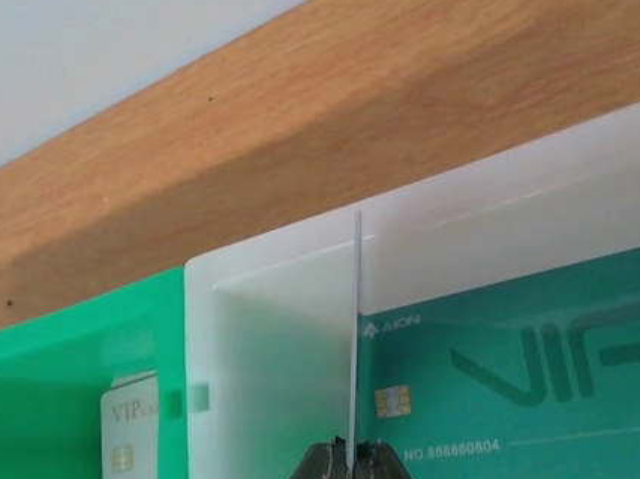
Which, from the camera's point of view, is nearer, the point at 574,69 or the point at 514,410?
the point at 514,410

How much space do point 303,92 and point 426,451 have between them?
6.29 inches

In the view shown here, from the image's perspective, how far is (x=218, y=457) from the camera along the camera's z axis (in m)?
0.131

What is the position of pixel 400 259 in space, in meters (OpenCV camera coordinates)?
(0.019, 0.005, 0.135)

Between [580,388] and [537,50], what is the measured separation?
4.64 inches

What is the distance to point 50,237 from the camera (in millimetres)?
336

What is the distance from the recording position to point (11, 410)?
0.212m

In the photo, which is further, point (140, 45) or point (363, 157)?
point (140, 45)

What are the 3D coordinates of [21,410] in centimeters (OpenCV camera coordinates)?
(-10.8, 6.2, 21.5)

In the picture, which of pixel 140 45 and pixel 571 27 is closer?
pixel 571 27

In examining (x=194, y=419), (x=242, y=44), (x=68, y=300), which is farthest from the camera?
(x=68, y=300)

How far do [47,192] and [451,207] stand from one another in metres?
0.298

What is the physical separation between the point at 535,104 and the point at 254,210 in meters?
0.120

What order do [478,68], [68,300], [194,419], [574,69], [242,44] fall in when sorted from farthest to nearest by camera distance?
[68,300], [242,44], [478,68], [574,69], [194,419]

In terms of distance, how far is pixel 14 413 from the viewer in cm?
21.3

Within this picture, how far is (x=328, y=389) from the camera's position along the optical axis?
0.168 m

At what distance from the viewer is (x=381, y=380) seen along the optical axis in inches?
6.54

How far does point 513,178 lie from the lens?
11.0 cm

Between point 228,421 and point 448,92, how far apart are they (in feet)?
0.463

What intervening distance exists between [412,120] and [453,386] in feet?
0.346

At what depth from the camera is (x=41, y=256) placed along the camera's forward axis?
1.101ft

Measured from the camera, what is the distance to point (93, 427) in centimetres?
23.4

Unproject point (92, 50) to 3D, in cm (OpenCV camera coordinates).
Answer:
(-11.2, -9.3, 29.8)
